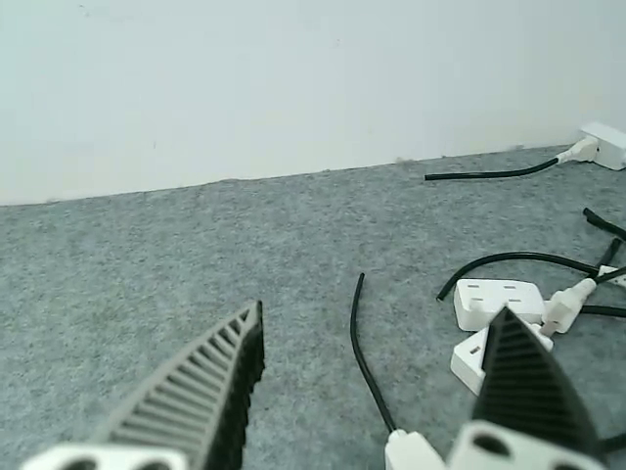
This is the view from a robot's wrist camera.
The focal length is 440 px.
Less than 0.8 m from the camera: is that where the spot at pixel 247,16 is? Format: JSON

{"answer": true}

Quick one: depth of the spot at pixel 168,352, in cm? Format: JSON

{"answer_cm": 28.7}

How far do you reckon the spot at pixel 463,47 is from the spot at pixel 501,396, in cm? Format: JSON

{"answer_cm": 39.6}

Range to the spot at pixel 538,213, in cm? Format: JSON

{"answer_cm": 37.2}

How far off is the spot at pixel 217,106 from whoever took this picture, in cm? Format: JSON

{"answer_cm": 43.2}

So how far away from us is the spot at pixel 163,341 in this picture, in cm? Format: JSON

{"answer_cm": 29.6}

